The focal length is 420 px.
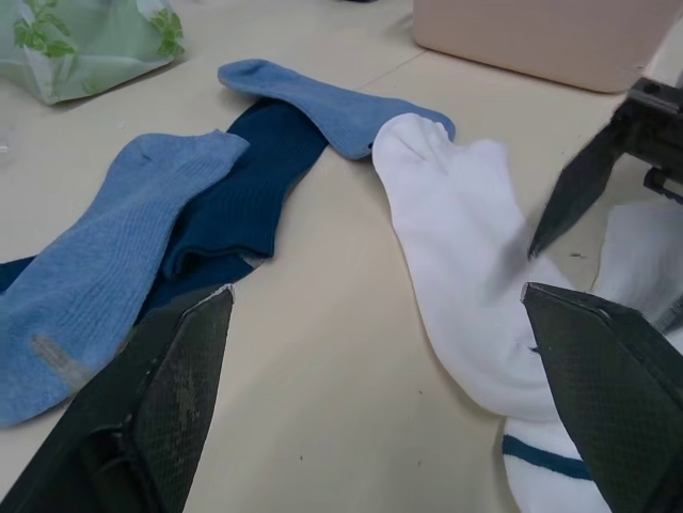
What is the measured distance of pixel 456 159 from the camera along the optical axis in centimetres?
30.0

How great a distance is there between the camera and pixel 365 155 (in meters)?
0.29

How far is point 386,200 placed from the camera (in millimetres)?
273

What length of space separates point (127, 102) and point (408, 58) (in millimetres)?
267

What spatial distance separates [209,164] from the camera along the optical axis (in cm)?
27.1

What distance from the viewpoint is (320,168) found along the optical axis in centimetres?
29.8

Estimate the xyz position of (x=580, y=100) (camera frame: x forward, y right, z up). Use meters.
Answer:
(0.356, 0.203, 0.131)

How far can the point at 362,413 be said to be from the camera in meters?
0.18

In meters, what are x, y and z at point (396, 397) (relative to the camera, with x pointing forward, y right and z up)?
(0.180, 0.023, -0.061)

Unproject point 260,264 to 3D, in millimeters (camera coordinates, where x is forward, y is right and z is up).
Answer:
(236, -45, -5)

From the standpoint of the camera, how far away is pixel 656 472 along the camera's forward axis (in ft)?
0.20

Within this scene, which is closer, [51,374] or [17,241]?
[51,374]

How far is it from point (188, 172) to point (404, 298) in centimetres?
15.7

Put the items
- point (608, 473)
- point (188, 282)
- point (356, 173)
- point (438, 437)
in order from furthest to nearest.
1. point (356, 173)
2. point (188, 282)
3. point (438, 437)
4. point (608, 473)

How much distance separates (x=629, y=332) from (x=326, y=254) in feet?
0.60

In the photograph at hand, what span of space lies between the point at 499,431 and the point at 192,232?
0.17 m

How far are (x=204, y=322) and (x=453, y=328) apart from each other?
147 mm

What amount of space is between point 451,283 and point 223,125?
221mm

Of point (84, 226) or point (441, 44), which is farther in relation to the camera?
point (441, 44)

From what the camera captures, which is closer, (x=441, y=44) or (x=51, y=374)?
(x=51, y=374)

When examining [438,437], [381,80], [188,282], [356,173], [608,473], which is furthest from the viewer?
[381,80]

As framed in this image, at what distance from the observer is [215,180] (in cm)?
26.1

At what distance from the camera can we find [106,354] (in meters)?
0.19
